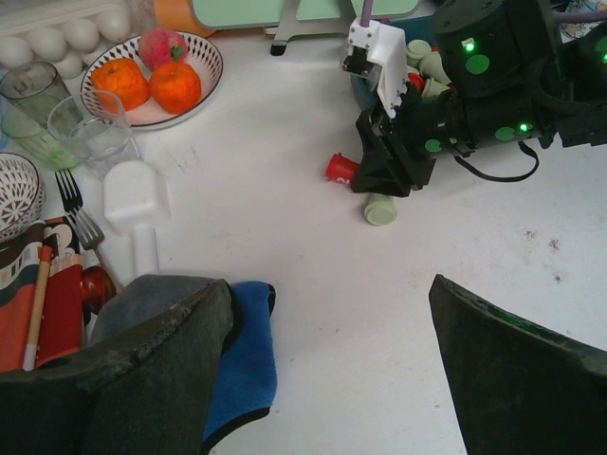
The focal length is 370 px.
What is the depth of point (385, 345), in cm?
37.3
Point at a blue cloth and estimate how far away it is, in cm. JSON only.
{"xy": [242, 364], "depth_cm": 33.7}
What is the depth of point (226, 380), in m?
0.322
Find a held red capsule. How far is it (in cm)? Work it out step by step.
Position in the image: (340, 170)
Endpoints: (328, 164), (354, 177)
Apparent size = √((354 - 328)² + (177 - 164)²) = 29 px
True size ≈ 3.4 cm
Depth = focal length · true size / apparent size = 370 · 3.4 / 29 = 43.4 cm
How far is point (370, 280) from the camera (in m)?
0.406
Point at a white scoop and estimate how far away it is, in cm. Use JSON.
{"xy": [136, 199], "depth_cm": 42.4}
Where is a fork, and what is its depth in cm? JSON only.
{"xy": [81, 218], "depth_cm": 45.5}
